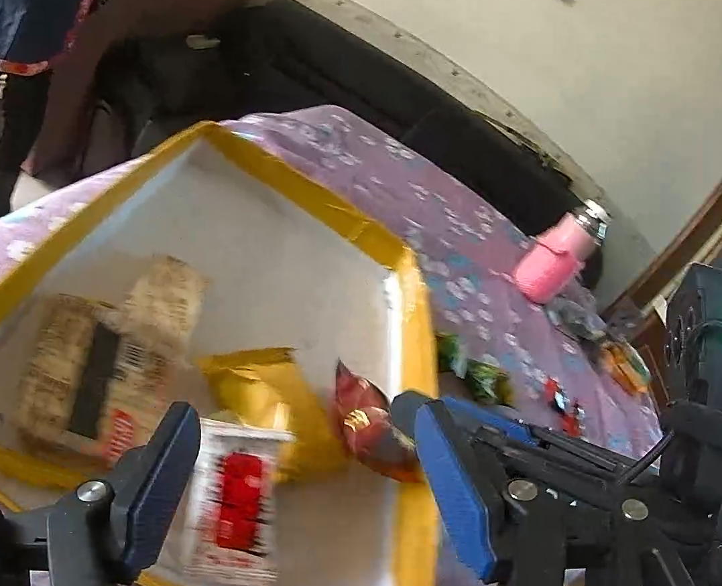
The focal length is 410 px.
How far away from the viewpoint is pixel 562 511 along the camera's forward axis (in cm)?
6.6

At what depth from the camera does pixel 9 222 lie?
0.589 feet

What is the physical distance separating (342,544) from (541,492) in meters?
0.148

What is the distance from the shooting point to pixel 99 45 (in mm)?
907

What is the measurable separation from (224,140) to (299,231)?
10.1cm

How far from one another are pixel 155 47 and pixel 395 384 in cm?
136.0

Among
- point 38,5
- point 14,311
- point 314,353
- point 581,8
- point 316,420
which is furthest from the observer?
point 581,8

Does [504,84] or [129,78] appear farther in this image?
[504,84]

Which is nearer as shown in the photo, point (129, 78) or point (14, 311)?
point (14, 311)

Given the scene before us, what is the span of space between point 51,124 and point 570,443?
1481 mm

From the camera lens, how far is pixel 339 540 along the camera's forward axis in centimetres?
18.4

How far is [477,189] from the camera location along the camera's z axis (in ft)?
5.161

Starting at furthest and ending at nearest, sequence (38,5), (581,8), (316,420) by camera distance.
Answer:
(581,8) → (38,5) → (316,420)

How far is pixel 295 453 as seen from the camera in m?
0.175

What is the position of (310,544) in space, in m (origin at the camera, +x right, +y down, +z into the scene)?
(-0.021, 0.122, 0.172)

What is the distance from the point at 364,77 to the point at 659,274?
1527 millimetres

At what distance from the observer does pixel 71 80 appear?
2.998 feet

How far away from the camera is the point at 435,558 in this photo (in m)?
0.165

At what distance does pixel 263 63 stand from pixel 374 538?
164.2 centimetres

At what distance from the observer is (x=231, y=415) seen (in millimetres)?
182

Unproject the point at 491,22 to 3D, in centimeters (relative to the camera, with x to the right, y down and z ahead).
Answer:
(59.2, -114.1, 142.7)

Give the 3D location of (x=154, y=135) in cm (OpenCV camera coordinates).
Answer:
(-61.5, -48.9, 108.4)

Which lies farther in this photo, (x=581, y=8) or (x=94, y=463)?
(x=581, y=8)
